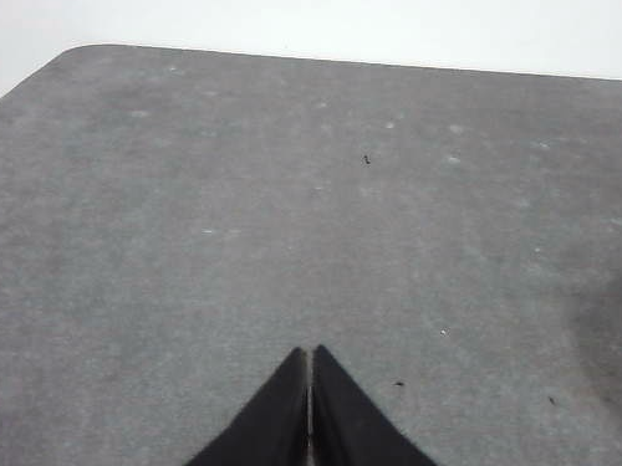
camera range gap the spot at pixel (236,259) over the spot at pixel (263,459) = 0.270 m
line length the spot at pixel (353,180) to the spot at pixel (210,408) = 0.239 m
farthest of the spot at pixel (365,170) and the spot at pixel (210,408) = the spot at pixel (365,170)
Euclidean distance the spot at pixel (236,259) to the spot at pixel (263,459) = 0.274 m
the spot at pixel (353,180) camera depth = 0.446 m
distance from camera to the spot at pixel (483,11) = 0.678 m
